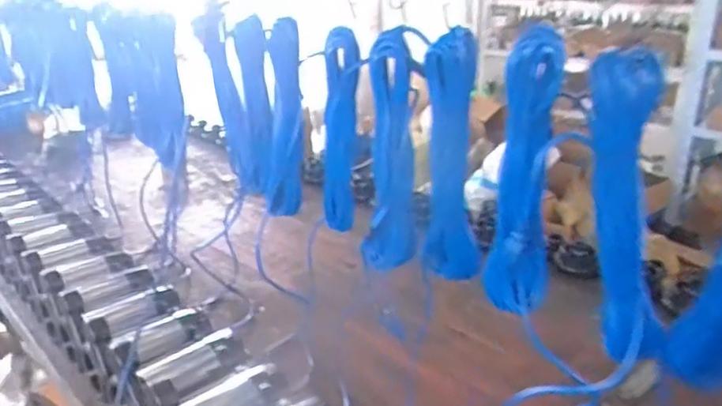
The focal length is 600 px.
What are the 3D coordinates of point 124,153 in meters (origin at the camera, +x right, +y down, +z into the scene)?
(-0.872, -0.182, 2.194)

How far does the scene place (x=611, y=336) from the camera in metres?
0.704

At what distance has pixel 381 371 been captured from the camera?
1.076 metres

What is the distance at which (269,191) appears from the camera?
1.079 meters

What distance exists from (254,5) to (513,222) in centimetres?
64.0

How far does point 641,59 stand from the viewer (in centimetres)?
58.0

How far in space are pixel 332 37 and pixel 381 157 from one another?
7.44 inches

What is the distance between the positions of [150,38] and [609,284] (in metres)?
1.019

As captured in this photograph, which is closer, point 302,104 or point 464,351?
point 302,104

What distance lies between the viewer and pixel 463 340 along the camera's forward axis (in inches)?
46.07

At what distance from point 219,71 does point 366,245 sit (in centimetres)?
47.3

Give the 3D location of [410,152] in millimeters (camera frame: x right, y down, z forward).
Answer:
(71, -72, 851)

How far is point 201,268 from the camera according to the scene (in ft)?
4.900

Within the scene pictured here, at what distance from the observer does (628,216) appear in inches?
24.86

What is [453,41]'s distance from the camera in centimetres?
70.9

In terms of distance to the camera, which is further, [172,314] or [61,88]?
[61,88]

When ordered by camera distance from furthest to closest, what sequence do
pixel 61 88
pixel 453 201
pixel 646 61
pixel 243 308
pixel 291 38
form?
pixel 61 88, pixel 243 308, pixel 291 38, pixel 453 201, pixel 646 61

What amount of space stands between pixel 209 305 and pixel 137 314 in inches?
8.70

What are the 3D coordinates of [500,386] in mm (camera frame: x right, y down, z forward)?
(240, 316, 1025)

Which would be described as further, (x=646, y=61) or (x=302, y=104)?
(x=302, y=104)

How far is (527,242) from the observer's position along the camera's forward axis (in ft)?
2.346

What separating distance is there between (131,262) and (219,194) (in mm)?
596

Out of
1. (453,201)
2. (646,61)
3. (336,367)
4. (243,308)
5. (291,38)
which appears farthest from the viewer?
(243,308)
